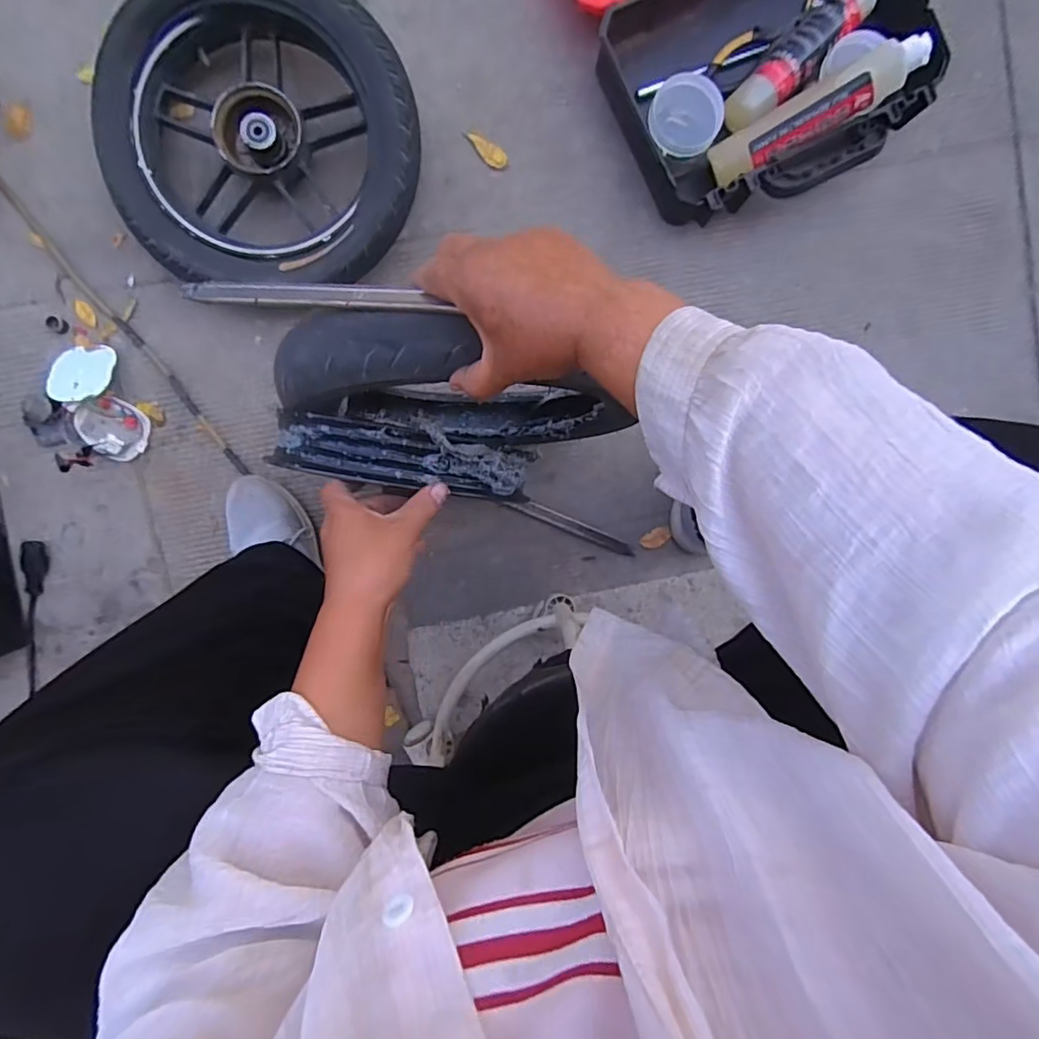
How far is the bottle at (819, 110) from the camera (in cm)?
63.7
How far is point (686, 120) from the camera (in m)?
0.638
